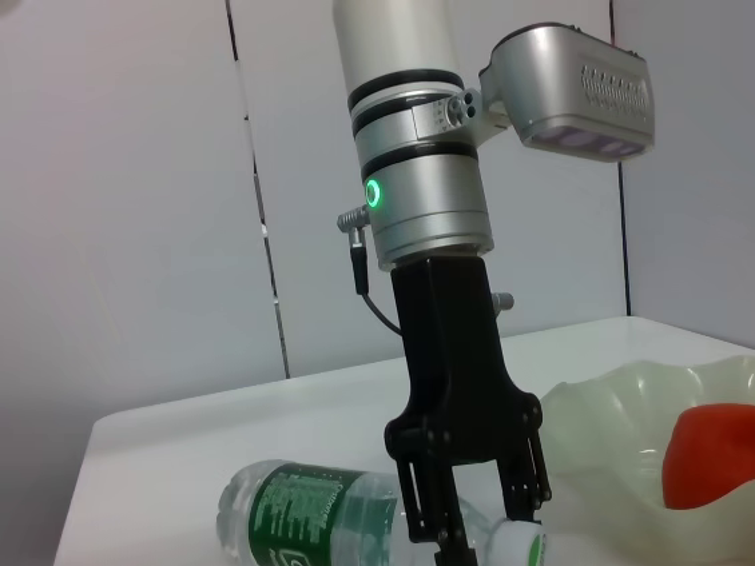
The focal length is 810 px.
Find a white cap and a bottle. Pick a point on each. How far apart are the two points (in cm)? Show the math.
White cap: at (517, 546), depth ≈ 36.8 cm
Bottle: at (325, 527), depth ≈ 39.4 cm
Difference across the image ≈ 9.1 cm
Depth difference = 39.4 − 36.8 = 2.6 cm
Distance = √(difference across the image² + depth difference²) = √(9.1² + 2.6²) = 9.5 cm
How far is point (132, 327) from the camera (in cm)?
82.8
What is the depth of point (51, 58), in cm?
76.3
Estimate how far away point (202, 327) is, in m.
0.851
